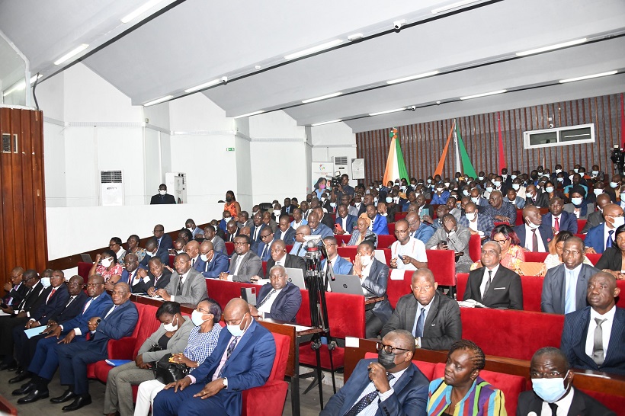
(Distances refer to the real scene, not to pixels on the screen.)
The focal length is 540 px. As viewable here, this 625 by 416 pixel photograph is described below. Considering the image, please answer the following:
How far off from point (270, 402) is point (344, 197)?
822 centimetres

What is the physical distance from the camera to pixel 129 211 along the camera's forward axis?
11977 millimetres

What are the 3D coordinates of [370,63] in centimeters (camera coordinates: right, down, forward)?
(126, -313, 1176)

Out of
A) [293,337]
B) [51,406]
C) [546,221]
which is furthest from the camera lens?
[546,221]

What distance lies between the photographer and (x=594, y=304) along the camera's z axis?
131 inches

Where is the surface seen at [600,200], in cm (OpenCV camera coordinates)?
(386, -10, 727)

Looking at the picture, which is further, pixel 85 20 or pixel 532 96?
pixel 532 96

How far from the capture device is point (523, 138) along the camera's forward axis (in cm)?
1652

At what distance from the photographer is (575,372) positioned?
2816mm

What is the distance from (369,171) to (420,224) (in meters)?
11.5

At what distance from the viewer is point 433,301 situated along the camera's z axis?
12.9ft

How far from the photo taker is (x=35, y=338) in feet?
19.6

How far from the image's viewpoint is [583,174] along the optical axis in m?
14.1

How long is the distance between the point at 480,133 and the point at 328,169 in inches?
198

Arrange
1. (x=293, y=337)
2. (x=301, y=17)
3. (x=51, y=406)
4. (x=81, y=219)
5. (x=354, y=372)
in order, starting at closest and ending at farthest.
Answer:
(x=354, y=372)
(x=293, y=337)
(x=51, y=406)
(x=301, y=17)
(x=81, y=219)

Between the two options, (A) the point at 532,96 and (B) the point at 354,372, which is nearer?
(B) the point at 354,372

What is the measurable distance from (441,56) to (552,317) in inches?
320

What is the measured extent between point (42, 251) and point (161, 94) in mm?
4595

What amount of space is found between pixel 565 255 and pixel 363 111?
11898 millimetres

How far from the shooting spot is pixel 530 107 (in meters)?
16.3

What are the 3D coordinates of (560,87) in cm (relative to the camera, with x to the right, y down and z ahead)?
(692, -337, 1512)

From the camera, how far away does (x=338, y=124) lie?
18906mm

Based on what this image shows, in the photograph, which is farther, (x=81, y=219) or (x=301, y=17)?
(x=81, y=219)
